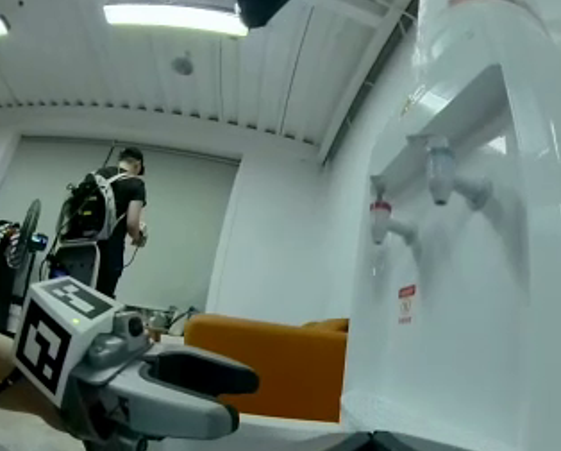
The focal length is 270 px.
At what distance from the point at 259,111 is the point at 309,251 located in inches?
69.24

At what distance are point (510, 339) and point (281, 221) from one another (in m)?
3.137

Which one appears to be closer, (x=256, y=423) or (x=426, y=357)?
(x=426, y=357)

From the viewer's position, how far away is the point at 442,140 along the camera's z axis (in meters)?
0.206

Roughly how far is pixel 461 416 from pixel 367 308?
197 mm

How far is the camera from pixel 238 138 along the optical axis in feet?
11.998

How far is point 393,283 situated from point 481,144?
0.192 m

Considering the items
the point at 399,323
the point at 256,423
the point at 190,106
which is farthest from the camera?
the point at 190,106

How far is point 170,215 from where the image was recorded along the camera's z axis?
351.9 cm

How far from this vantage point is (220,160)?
12.452ft

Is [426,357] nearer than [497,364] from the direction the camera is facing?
No

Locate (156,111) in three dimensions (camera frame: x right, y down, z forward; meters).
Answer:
(-1.644, -1.489, 3.684)

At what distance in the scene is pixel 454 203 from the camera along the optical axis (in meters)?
0.236

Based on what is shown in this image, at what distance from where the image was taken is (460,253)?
210 mm

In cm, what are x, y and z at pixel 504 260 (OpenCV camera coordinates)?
(16.4, 1.8, 15.6)

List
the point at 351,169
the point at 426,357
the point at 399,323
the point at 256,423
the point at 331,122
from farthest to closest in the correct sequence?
the point at 331,122
the point at 351,169
the point at 256,423
the point at 399,323
the point at 426,357

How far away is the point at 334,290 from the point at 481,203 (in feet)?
6.197

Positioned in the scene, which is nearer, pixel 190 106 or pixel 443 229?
pixel 443 229

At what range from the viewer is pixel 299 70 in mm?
2728

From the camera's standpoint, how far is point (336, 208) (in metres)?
2.586

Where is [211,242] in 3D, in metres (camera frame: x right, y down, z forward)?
(-0.819, 0.184, 3.395)

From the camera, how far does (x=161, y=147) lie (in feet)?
12.499

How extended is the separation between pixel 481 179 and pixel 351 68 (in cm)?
280.6
